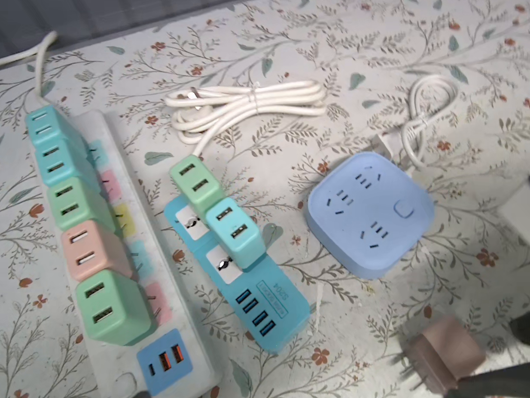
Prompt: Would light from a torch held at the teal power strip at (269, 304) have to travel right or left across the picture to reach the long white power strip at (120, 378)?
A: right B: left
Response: B

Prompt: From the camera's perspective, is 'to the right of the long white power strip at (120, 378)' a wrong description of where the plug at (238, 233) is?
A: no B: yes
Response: A

